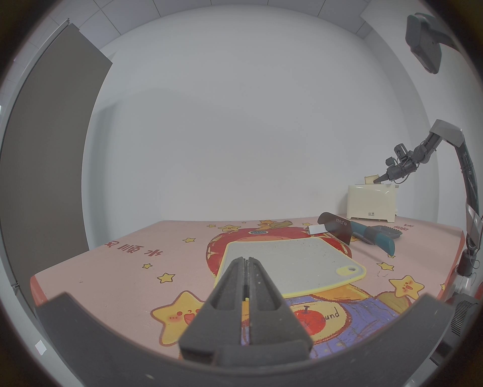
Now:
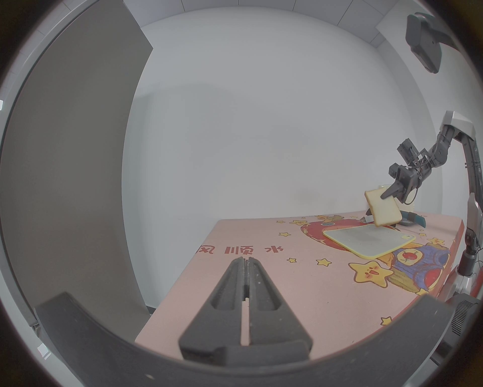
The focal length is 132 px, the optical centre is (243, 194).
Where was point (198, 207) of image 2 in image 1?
[145, 208]
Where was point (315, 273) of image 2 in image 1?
[141, 283]
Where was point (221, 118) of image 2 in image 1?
[166, 121]
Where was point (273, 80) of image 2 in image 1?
[222, 76]
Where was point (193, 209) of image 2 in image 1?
[141, 209]
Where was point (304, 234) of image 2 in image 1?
[208, 243]
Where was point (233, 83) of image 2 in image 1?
[182, 85]
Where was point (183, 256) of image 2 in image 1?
hidden
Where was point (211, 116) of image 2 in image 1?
[158, 121]
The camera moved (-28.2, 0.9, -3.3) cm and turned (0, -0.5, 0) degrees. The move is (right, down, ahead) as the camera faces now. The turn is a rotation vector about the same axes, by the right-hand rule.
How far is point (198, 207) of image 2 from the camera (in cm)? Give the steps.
Match in image 1: (145, 208)
Lens distortion: too large to triangulate
Depth by eye ≈ 61.7 cm
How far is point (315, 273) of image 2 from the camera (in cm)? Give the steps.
Match in image 1: (141, 283)
Lens distortion: too large to triangulate
Depth by eye ≈ 18.4 cm
